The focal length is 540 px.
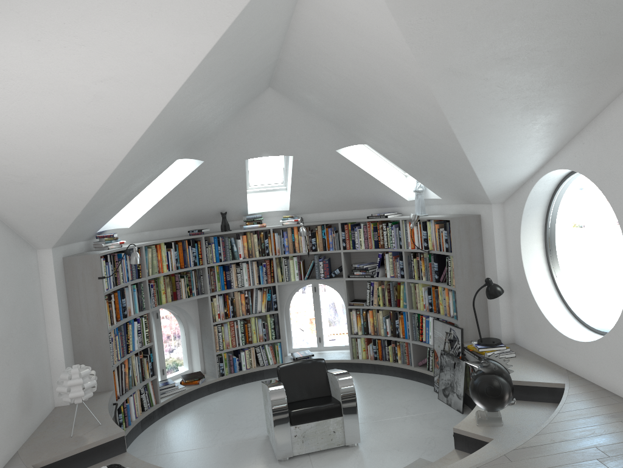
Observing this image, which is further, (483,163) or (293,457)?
(293,457)

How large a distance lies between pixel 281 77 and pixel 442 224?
2.58 meters

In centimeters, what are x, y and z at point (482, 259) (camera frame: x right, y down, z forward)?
(186, 46, 589)

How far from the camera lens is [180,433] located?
584cm

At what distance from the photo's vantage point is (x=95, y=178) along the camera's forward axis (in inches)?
152

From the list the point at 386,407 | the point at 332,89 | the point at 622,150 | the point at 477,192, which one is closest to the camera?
the point at 622,150

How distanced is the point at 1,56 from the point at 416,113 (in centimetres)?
265

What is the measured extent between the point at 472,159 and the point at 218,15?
2.67 m

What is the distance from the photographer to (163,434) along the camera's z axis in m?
5.86

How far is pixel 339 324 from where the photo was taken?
3224cm

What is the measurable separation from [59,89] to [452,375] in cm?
480

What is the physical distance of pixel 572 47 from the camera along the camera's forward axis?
3.20 m

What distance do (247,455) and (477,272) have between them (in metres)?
3.03

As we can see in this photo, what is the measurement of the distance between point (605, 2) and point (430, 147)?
77.8 inches

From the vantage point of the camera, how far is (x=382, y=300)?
7030mm

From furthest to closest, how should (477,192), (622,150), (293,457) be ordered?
(477,192)
(293,457)
(622,150)

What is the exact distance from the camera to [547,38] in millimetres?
3075

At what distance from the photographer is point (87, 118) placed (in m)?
3.16

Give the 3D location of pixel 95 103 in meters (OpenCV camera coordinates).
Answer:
(-1.22, -0.64, 3.04)

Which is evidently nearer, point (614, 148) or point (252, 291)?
point (614, 148)

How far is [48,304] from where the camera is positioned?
4.99m

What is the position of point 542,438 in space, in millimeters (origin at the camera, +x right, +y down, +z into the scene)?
(1534, 1464, 3584)

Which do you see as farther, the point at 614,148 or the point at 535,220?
the point at 535,220
